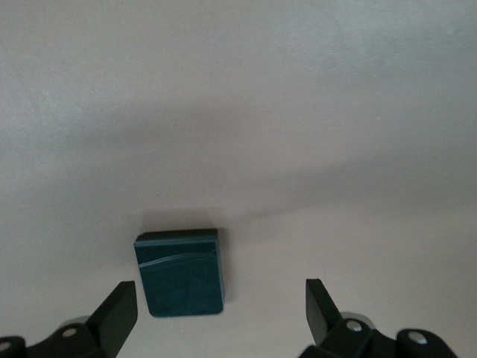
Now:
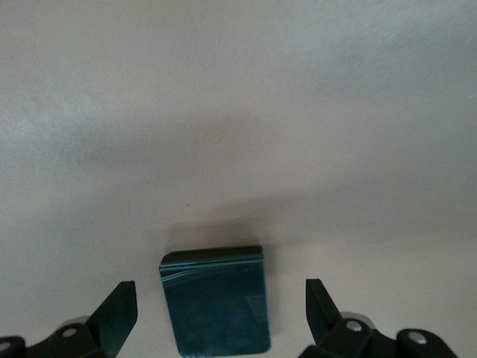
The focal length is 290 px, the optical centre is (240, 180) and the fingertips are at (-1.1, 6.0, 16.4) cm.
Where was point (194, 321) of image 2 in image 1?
[161, 288]
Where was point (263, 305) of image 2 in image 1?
[216, 275]
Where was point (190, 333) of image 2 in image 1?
[158, 297]
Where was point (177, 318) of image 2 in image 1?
[148, 285]
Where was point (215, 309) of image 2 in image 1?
[178, 278]
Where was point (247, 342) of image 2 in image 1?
[204, 305]
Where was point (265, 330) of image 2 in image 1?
[218, 296]
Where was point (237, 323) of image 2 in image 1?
[196, 289]
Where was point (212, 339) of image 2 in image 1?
[176, 302]
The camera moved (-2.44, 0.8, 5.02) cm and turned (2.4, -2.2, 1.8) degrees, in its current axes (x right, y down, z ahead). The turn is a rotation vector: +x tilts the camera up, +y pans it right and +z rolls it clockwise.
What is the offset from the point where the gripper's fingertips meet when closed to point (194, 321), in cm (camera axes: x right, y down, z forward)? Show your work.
Same point in image 1: (161, 288)
Lens distortion: small
Without the rotation = (161, 288) rotated by (-2.4, 2.2, -1.8) degrees = (175, 303)
Disparity in x = 175 - 194 = -19 px
Pixels from centre = 175 - 240 = -65 px
Depth = (focal length · move right - pixels from centre · move ahead) / disparity = (290 · (-2.44) - (-65) · 5.02) / (-19) = (-707.6 - (-326.3)) / (-19) = -381.3 / (-19) = 20.1 cm
Right of the camera = (x - centre x) · depth / focal length = (194 - 240) · 20.1 / 290 = -3.2 cm
Down from the camera = (y - centre y) · depth / focal length = (321 - 180) · 20.1 / 290 = 9.8 cm
From the fingertips = (right, down, depth) - fingertips = (-3.2, 9.8, 20.1) - (-1.1, 6.0, 16.4) = (-2.1, 3.8, 3.7) cm
Is that point where the fingertips would close? no
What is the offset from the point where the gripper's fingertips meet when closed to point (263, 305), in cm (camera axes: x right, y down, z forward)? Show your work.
Same point in image 1: (216, 275)
Lens distortion: small
Without the rotation = (216, 275) rotated by (-2.4, 2.2, -1.8) degrees = (230, 289)
Disparity in x = 230 - 263 = -33 px
Pixels from centre = 230 - 240 = -10 px
Depth = (focal length · move right - pixels from centre · move ahead) / disparity = (290 · (-2.44) - (-10) · 5.02) / (-33) = (-707.6 - (-50.2)) / (-33) = -657.4 / (-33) = 19.9 cm
Right of the camera = (x - centre x) · depth / focal length = (263 - 240) · 19.9 / 290 = 1.6 cm
Down from the camera = (y - centre y) · depth / focal length = (305 - 180) · 19.9 / 290 = 8.6 cm
From the fingertips = (right, down, depth) - fingertips = (1.6, 8.6, 19.9) - (-1.1, 6.0, 16.4) = (2.7, 2.6, 3.5) cm
Is that point where the fingertips would close? no
